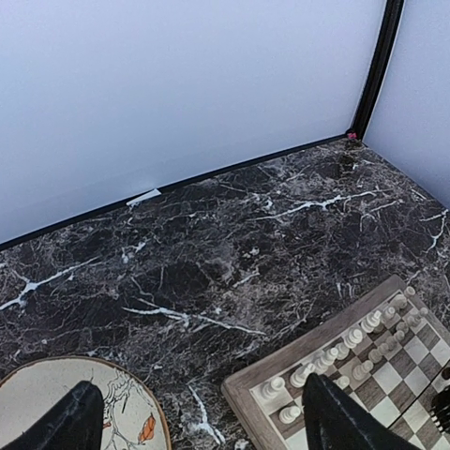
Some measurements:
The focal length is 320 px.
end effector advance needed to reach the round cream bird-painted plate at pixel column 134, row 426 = 0.102 m
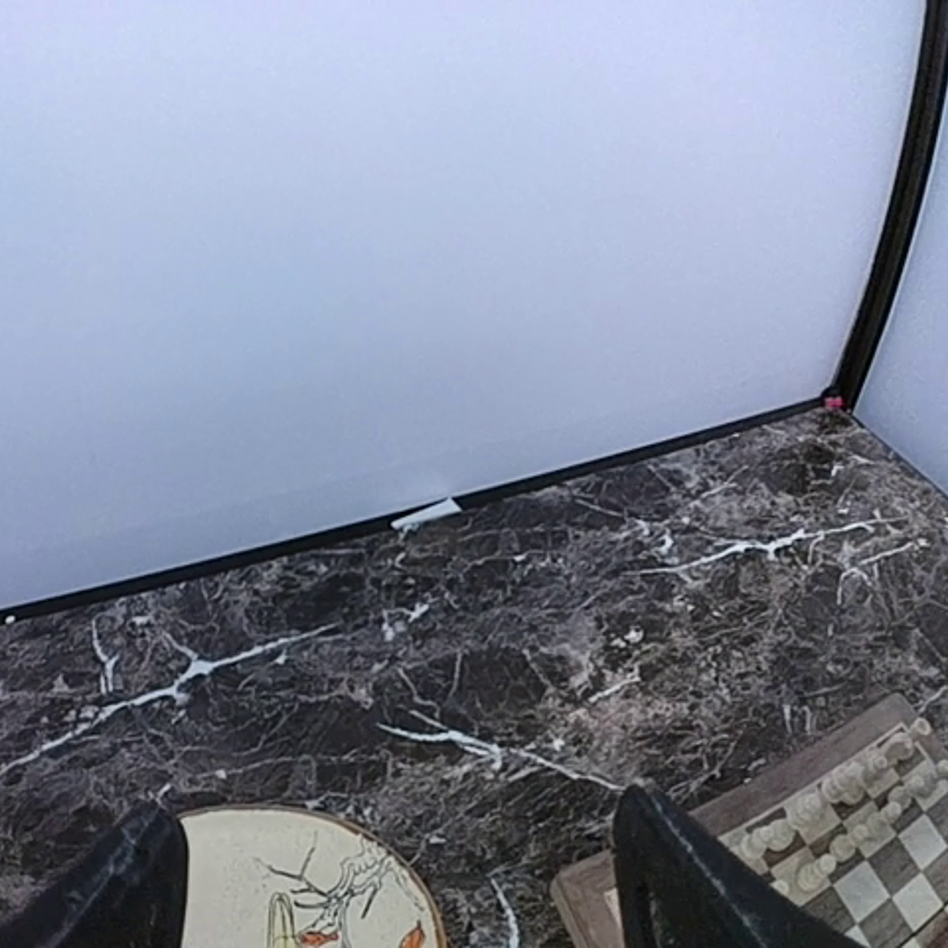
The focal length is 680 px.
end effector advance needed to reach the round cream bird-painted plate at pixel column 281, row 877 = 0.144 m
